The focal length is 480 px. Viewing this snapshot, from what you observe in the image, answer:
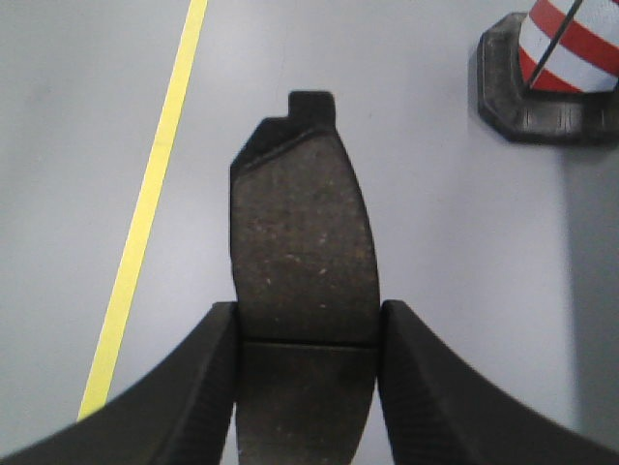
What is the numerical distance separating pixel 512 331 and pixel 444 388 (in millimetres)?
1043

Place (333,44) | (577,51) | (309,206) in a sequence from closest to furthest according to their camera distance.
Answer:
1. (309,206)
2. (577,51)
3. (333,44)

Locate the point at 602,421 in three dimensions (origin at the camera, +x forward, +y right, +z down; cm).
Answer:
(93.1, 57.0, 40.1)

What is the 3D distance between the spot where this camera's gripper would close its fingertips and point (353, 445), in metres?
0.033

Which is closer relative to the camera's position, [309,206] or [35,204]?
[309,206]

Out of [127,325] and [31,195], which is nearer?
[127,325]

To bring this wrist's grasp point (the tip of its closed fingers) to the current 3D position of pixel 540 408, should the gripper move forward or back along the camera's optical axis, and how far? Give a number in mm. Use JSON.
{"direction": "forward", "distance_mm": 832}

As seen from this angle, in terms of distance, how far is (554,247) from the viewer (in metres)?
1.070

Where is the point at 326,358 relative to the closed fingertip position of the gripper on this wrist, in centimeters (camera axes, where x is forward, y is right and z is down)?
(0.0, 0.5, 0.6)

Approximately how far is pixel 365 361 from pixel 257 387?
0.093ft

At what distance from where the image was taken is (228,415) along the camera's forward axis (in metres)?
0.104

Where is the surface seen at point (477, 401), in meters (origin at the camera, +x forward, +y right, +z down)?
(0.076, 0.027, 0.029)

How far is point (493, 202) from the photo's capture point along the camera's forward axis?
1126 millimetres

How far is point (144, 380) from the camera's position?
0.262 feet

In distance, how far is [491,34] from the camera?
4.092ft

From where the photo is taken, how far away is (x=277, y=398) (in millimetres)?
124

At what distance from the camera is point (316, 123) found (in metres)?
0.116

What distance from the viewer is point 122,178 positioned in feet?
4.151

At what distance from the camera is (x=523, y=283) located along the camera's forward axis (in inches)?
41.32

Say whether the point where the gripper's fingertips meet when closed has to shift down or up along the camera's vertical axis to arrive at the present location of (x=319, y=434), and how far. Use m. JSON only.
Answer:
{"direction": "down", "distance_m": 0.027}

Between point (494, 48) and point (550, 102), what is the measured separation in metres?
0.202

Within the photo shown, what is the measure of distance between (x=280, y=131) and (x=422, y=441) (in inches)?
2.94

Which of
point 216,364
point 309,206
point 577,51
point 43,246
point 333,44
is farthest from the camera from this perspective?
point 333,44

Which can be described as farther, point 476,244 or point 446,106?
point 446,106

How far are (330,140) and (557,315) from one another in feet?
3.505

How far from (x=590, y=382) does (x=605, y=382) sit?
1.17 inches

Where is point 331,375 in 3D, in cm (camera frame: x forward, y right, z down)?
(12.1, 0.6, 4.1)
